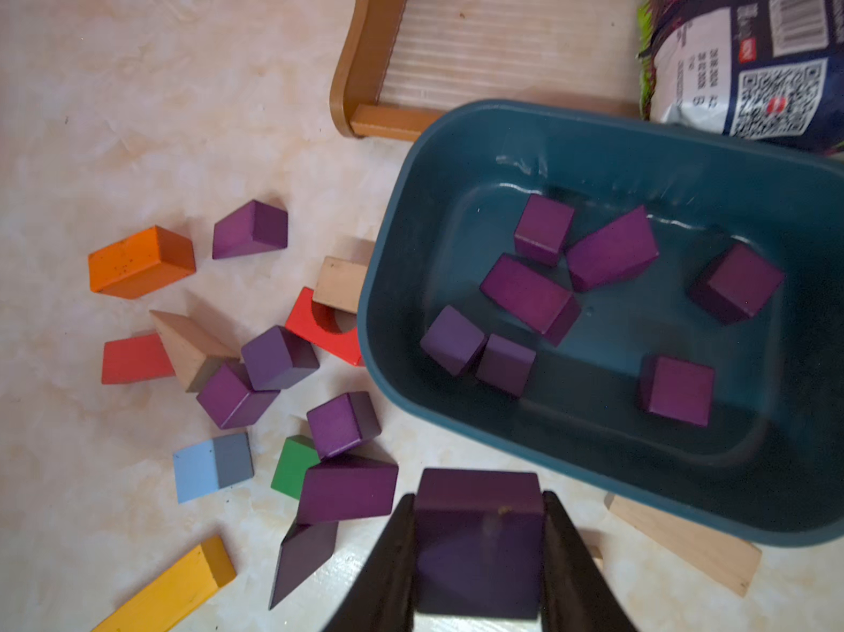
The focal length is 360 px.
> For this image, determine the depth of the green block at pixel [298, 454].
The green block at pixel [298, 454] sits about 23.3 centimetres away.
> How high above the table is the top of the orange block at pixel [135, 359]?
Its top is 1.6 centimetres up.
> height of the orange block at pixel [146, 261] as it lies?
Its top is 3.0 centimetres up.
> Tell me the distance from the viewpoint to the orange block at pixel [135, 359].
Looks like 26.0 centimetres.
